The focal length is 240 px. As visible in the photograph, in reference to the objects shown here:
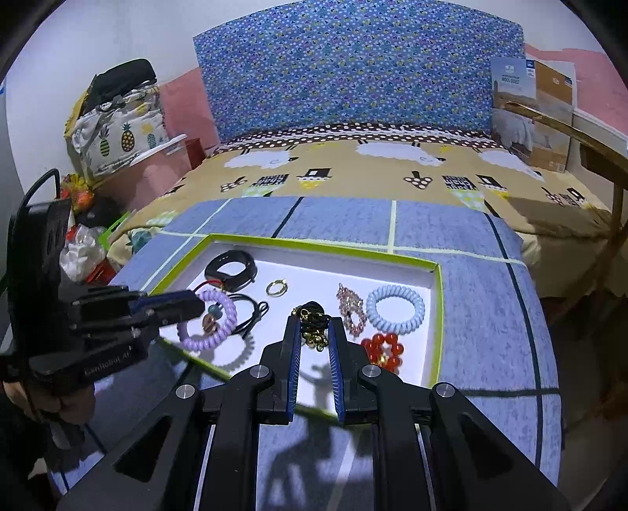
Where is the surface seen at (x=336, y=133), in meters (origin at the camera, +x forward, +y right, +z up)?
(1.096, 0.121, 0.659)

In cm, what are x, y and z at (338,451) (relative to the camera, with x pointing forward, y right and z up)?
(12.8, 1.8, -12.7)

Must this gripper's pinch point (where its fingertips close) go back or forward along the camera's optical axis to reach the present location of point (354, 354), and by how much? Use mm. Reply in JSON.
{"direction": "back", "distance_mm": 41}

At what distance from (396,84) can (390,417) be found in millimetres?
1400

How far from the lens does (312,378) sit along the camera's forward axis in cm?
17.3

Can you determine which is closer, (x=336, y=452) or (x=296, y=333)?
(x=296, y=333)

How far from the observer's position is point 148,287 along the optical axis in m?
0.287

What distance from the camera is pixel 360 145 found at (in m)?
0.901

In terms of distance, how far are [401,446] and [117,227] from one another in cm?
115.2

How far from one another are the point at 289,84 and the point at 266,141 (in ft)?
1.259

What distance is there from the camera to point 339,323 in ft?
0.371

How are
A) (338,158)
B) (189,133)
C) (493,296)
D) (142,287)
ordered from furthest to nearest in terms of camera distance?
(189,133) > (338,158) > (142,287) > (493,296)

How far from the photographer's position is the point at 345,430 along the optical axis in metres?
0.139

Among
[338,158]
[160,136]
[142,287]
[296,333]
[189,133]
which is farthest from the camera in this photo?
[189,133]

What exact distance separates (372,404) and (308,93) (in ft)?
4.657

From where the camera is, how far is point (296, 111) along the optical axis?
117.6cm

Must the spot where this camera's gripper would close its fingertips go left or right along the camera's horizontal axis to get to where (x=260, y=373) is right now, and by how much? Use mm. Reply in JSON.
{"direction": "left", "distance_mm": 19}

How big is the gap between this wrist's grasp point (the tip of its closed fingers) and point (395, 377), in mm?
62

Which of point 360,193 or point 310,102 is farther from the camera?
point 310,102

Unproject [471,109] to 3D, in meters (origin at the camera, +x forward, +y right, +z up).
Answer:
(0.910, 0.879, 0.850)

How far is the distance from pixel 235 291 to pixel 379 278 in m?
0.155

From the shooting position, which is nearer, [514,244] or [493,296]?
[493,296]

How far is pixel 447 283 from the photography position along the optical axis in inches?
8.78

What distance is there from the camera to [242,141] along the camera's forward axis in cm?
122.5

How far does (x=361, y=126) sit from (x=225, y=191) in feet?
2.856

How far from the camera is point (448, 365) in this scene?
0.522 feet

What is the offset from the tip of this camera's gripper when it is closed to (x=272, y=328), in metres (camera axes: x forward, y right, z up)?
(0.086, -0.038, -0.023)
